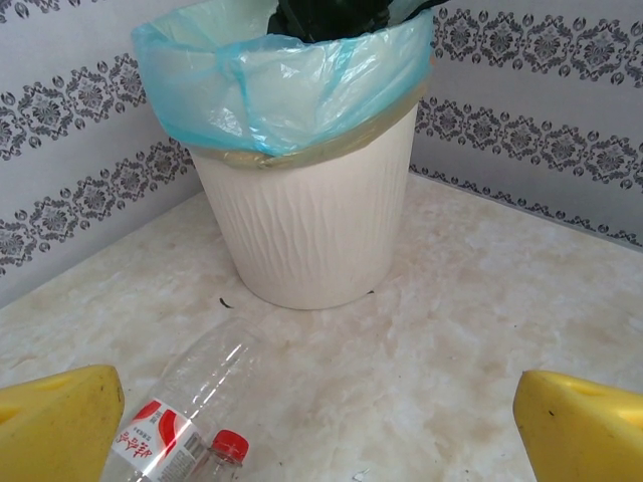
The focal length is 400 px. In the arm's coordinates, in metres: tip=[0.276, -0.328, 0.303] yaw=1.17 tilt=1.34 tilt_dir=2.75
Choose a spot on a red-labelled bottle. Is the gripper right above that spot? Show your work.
Red-labelled bottle: at (161, 437)
Spot straight below the gripper: below the image
Gap right in the image: about -0.137 m
Gap up in the image: about 0.093 m
Image right, in the arm's axes = (cos(yaw), sin(yaw)) = (cos(1.17), sin(1.17)) = (0.390, 0.921)
Image up, in the arm's axes = (-sin(yaw), cos(yaw)) = (-0.921, 0.390)
Move = gap right * image right + gap up * image up = -0.137 * (0.390, 0.921) + 0.093 * (-0.921, 0.390) = (-0.139, -0.090) m
New position = tip + move = (0.276, -0.328) + (-0.139, -0.090) = (0.137, -0.418) m
Length of the move = sqrt((-0.139)^2 + (-0.090)^2) = 0.166 m
Lined up (within 0.02 m)? 0.166 >= 0.02, so no
